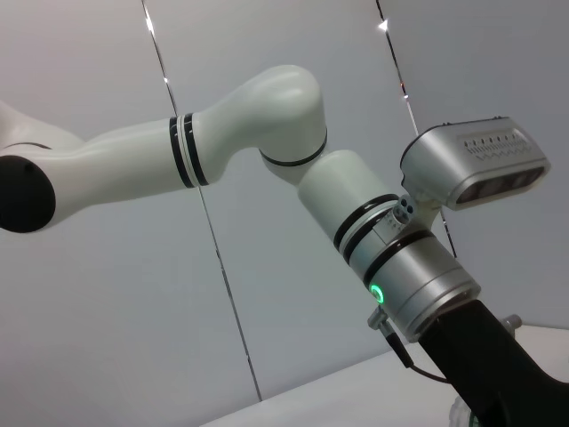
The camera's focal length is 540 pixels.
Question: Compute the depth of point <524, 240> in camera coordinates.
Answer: 30.7 inches from the camera.

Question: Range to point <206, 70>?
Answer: It's roughly 35.0 inches from the lens.

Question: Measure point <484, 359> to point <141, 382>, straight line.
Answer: ~23.6 inches

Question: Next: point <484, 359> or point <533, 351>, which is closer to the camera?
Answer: It looks like point <484, 359> is nearer.

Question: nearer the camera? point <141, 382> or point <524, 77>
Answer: Point <524, 77> is closer to the camera.

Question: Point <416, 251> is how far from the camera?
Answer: Close to 16.0 inches.

